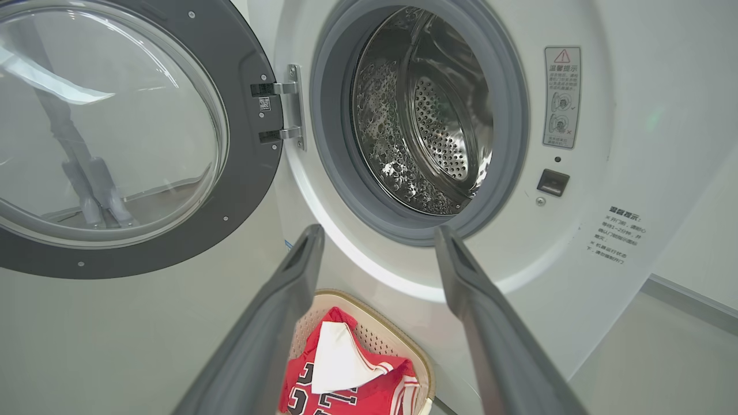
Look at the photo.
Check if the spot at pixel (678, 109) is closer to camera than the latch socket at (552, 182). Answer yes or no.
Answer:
yes
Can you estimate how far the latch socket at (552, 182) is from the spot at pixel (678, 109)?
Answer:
approx. 9.7 cm
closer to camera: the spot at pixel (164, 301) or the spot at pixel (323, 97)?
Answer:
the spot at pixel (323, 97)
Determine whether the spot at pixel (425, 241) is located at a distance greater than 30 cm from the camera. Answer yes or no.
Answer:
yes
